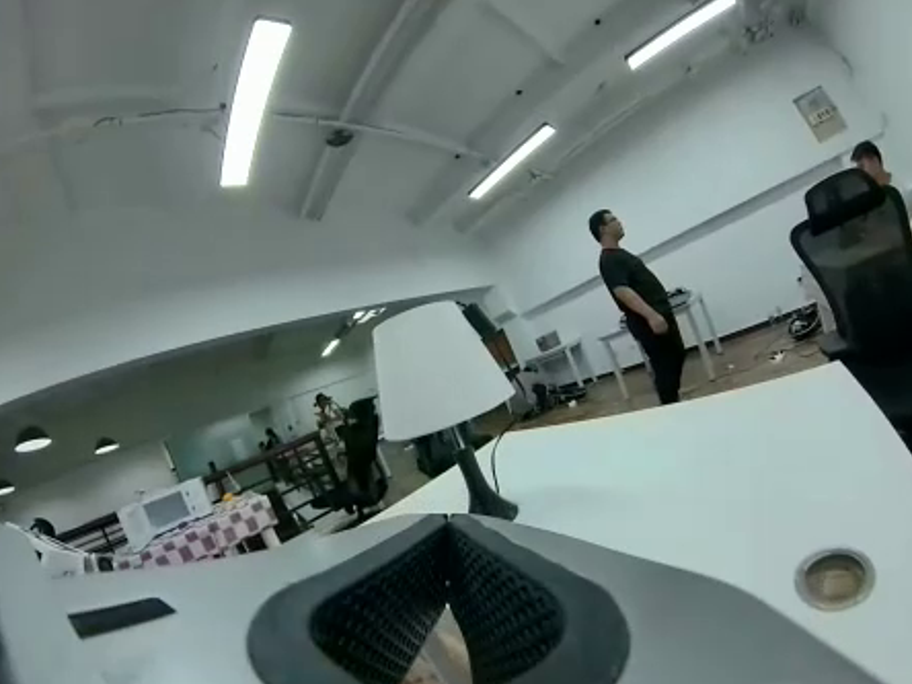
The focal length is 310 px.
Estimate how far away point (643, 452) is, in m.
0.475
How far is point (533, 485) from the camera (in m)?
0.556
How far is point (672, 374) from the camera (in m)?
1.855
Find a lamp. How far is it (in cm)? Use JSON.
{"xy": [446, 385], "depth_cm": 40.5}
